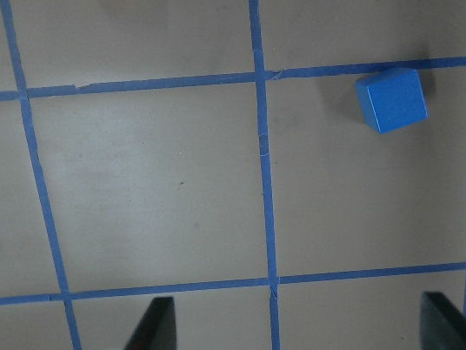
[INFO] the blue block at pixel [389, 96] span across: 2.3 in
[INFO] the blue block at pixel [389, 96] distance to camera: 14.8 in
